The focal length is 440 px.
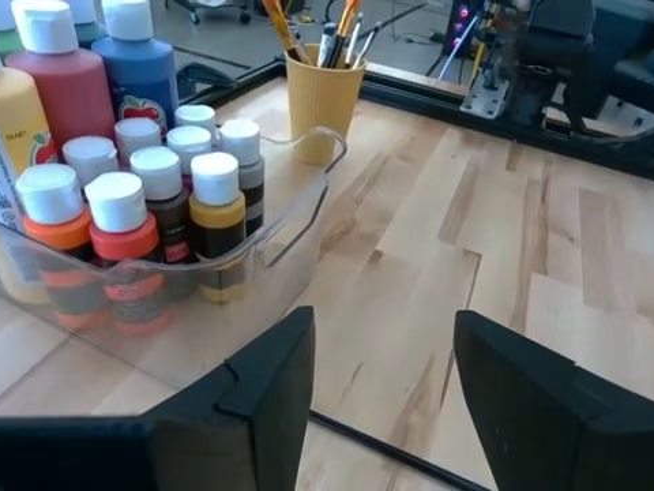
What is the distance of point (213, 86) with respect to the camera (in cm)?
57.8

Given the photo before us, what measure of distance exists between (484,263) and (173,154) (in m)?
0.26

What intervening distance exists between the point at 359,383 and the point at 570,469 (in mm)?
221

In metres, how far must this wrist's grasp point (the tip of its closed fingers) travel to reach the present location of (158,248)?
0.19

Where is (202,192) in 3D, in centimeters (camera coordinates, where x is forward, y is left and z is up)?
(25.9, 7.2, 3.0)

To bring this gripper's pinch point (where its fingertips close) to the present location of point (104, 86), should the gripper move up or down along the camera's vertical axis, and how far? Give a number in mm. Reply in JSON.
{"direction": "up", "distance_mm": 117}

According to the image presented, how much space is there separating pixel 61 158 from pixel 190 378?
0.497ft

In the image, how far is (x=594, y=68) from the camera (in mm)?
788

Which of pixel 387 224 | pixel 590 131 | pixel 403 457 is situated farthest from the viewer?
pixel 590 131

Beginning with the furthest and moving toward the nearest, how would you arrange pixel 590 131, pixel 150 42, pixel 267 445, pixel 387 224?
1. pixel 590 131
2. pixel 387 224
3. pixel 150 42
4. pixel 267 445

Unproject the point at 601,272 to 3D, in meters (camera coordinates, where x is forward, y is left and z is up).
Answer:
(0.384, -0.247, -0.024)

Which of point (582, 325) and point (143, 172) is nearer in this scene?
point (143, 172)

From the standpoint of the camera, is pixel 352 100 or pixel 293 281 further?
pixel 352 100

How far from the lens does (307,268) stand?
13.78 inches

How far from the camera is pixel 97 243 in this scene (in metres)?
0.24

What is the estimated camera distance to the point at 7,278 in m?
0.28

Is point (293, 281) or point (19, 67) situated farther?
point (293, 281)

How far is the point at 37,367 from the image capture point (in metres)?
0.26

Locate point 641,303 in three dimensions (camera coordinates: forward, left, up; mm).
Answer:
(356, -264, -49)

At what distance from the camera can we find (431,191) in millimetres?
463

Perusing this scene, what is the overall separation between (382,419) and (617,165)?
1.633 feet

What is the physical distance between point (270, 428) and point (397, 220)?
1.180 ft

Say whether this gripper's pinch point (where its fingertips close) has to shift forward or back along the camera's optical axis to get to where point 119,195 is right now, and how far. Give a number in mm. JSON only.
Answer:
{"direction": "forward", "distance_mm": 118}

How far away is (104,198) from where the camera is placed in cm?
22.4

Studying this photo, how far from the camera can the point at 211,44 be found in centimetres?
335.6

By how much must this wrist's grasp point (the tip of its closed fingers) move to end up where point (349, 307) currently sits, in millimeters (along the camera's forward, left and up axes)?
(213, -2, -25)
